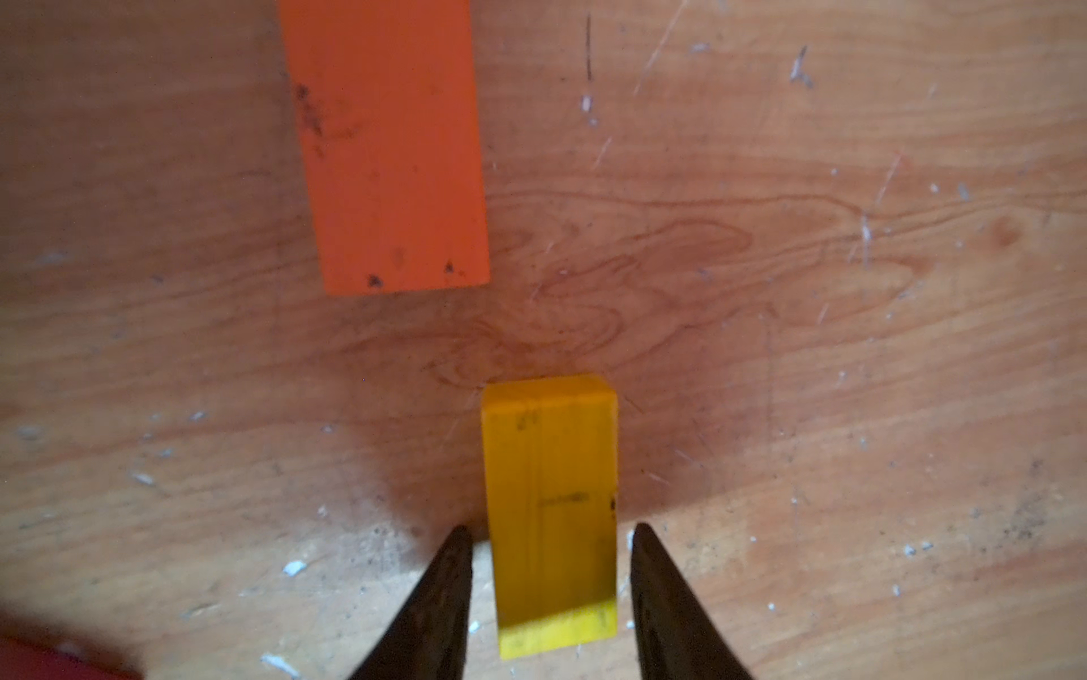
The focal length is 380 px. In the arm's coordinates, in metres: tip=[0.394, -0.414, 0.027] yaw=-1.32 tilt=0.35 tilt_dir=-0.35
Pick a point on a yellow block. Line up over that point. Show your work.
Yellow block: pixel (541, 591)
Where the gripper would land: (550, 543)
Error right in the image: about -0.004 m
Error up in the image: about -0.001 m
Image right, in the arm's axes = (cos(yaw), sin(yaw)) = (cos(-1.32), sin(-1.32)) = (0.248, -0.969)
Image up, in the arm's axes = (-sin(yaw), cos(yaw)) = (0.969, 0.248)
Move = error right * image right + error up * image up = -0.004 * (0.248, -0.969) + (-0.001) * (0.969, 0.248) = (-0.002, 0.004) m
Target = tip + move = (0.394, -0.414) + (-0.002, 0.004) = (0.392, -0.410) m
Distance to move = sqrt((-0.002)^2 + 0.004^2) = 0.004 m
Lined up before the move (within 0.02 m)? 0.004 < 0.02, so yes
